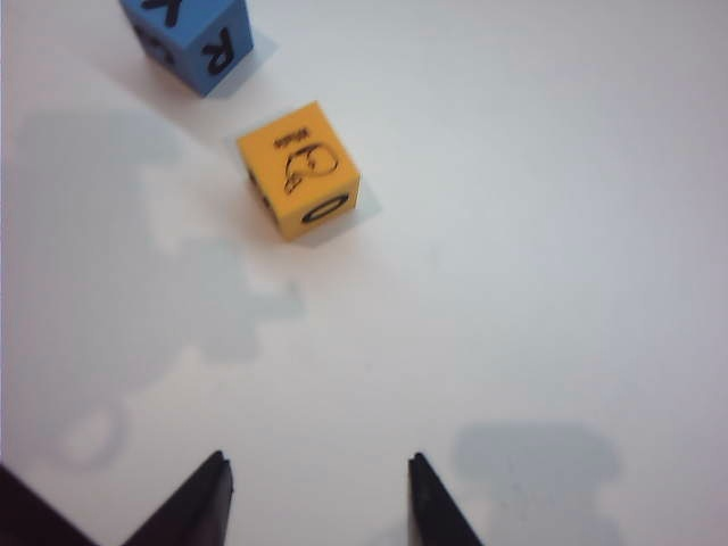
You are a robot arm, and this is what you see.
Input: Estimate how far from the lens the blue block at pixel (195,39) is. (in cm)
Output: approximately 28.9 cm
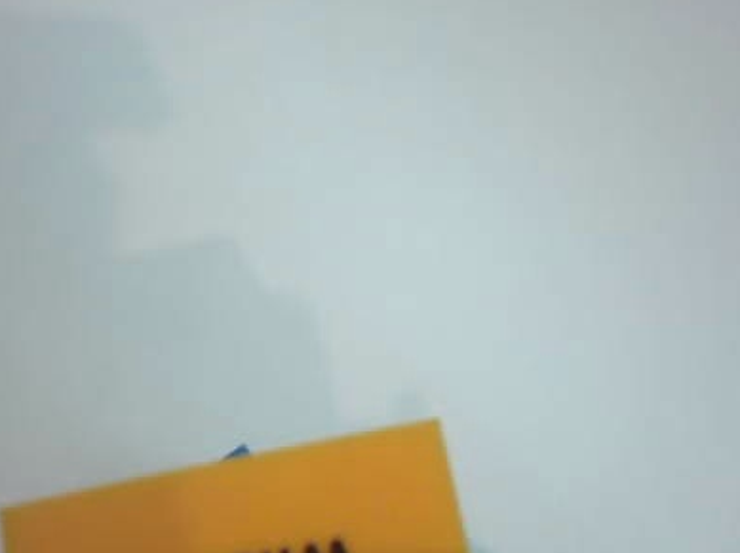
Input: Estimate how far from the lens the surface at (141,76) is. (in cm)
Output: approximately 24.9 cm
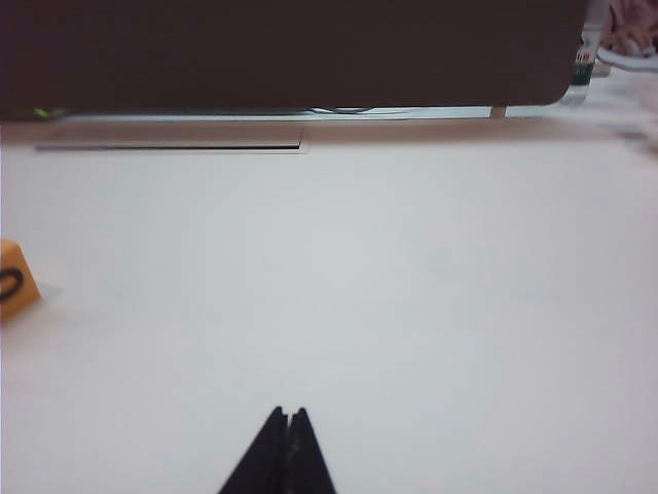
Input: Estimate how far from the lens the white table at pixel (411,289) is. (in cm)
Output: approximately 36.9 cm
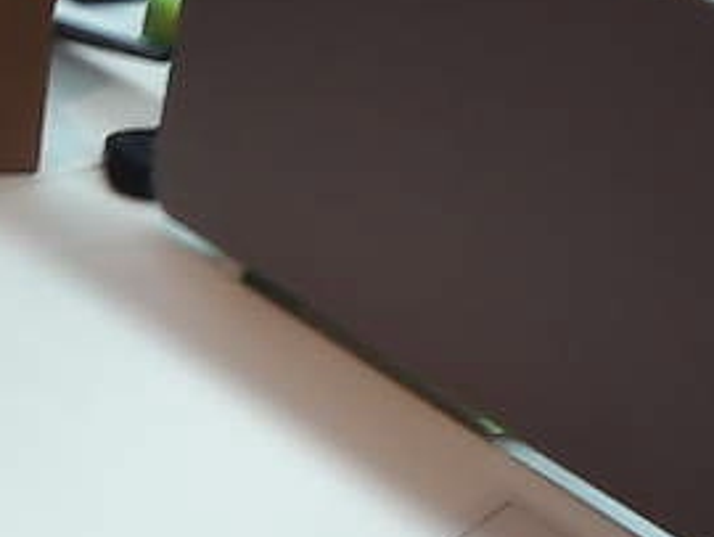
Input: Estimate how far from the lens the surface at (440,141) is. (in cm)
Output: approximately 81.5 cm
